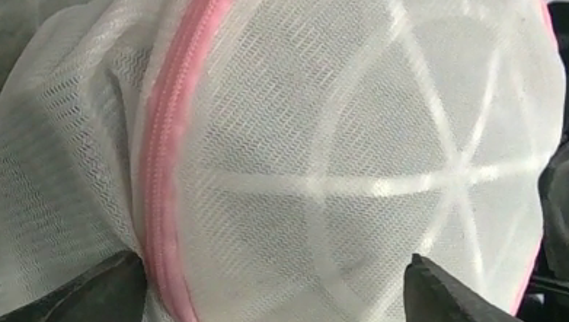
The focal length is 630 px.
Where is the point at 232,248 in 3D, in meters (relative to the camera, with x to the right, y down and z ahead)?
(-0.012, 0.020, 0.142)

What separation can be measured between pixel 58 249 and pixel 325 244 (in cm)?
6.8

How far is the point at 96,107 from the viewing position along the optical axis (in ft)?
0.46

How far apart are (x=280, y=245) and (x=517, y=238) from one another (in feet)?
0.28

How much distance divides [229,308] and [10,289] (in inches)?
2.77

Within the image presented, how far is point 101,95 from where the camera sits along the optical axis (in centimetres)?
14.0

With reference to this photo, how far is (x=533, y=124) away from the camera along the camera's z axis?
187 millimetres

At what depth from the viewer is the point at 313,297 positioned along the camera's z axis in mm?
152

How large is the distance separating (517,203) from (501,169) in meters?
0.02

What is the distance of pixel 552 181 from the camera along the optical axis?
8.48 inches

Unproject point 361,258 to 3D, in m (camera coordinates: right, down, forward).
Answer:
(0.019, 0.024, 0.154)

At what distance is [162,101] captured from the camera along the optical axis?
5.11 inches

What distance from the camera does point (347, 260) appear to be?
0.500 ft

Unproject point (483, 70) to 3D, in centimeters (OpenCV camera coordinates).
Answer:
(5.4, -2.4, 16.9)

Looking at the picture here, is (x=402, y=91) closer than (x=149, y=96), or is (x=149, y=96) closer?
(x=149, y=96)

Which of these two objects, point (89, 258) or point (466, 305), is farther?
point (89, 258)

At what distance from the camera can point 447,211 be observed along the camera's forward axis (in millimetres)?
166

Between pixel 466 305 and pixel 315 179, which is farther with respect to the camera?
pixel 315 179

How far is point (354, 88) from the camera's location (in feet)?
0.48

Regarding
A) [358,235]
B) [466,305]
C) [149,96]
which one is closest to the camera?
[466,305]

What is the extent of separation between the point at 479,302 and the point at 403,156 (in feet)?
0.18

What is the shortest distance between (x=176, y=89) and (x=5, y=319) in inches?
2.15

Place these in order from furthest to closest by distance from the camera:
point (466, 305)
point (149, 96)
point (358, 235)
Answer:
1. point (358, 235)
2. point (149, 96)
3. point (466, 305)
